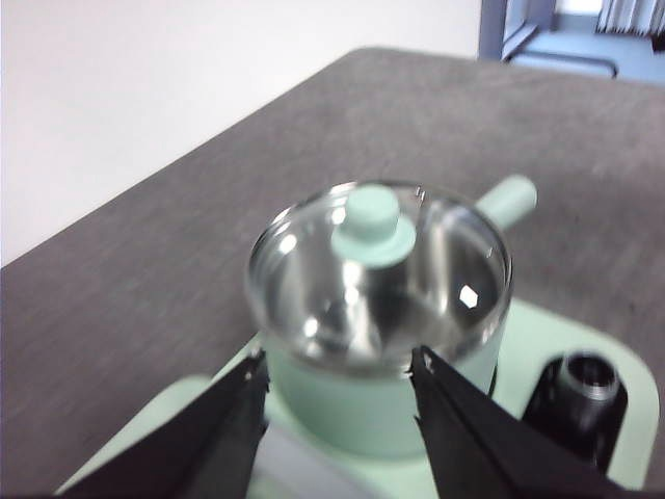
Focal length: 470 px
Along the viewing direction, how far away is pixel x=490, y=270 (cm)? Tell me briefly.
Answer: 28.6 cm, roughly.
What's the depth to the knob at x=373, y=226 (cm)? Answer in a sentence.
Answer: It's roughly 25.9 cm from the lens.
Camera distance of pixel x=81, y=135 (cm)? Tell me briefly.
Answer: 58.4 cm, roughly.
